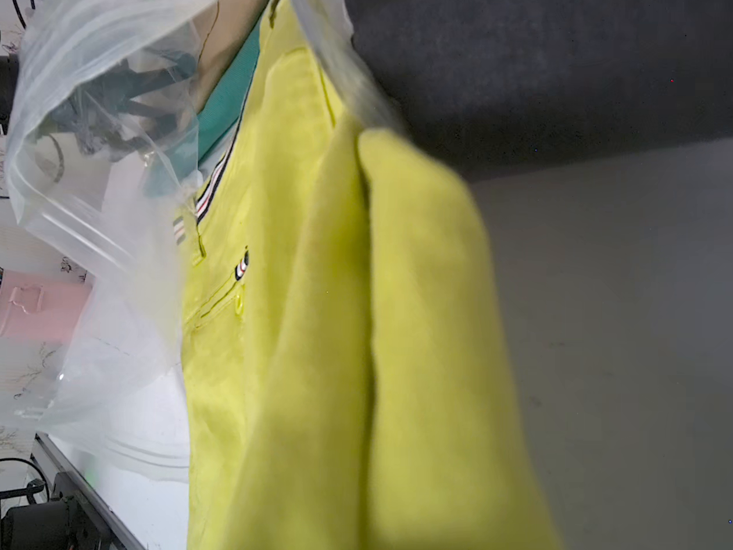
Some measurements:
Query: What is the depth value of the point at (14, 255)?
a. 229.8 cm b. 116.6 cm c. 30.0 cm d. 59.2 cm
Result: d.
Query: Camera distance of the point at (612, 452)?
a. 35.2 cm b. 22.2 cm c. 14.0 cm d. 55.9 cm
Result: c.
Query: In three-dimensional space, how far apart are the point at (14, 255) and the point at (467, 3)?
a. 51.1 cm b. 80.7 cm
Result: b.
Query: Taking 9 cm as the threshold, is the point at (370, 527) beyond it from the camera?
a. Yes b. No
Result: b.
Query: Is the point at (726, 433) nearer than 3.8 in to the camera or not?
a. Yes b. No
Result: b.
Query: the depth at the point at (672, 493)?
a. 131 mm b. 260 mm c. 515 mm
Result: a.
